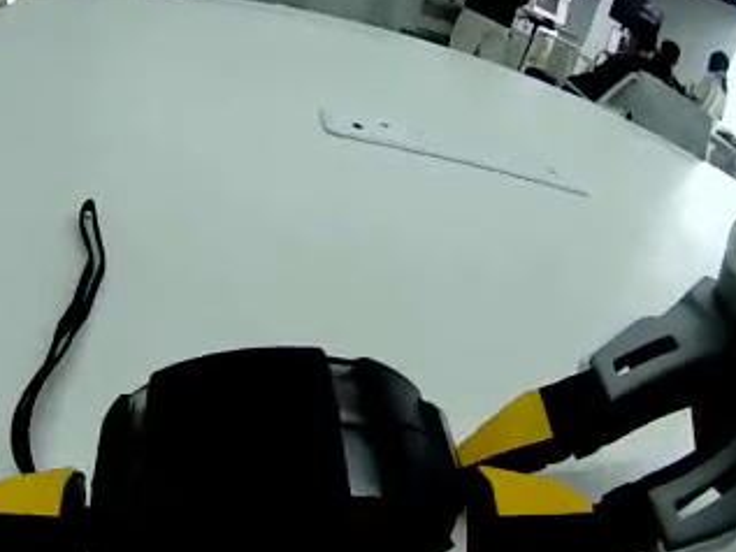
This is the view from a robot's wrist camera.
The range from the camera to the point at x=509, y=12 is 256 centimetres.
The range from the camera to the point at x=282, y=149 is 35 centimetres.
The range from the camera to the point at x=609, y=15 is 340 centimetres.
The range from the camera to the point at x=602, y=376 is 16 centimetres.
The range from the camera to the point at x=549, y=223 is 40 centimetres.
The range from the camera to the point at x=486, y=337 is 26 centimetres.
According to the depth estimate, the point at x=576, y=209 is 45 centimetres from the camera.
